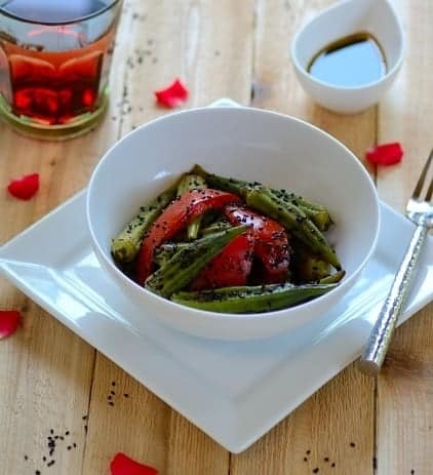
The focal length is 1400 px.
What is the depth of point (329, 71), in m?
0.903
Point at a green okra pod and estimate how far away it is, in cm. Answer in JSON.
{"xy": [251, 298], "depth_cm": 70.9}
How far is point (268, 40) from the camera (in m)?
0.948
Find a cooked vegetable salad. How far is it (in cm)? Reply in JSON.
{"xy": [230, 245], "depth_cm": 71.9}
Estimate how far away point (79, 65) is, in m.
0.850
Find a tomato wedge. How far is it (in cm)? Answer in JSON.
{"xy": [178, 223], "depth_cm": 74.4}
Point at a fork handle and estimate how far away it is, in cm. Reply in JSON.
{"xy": [392, 308], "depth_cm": 73.7}
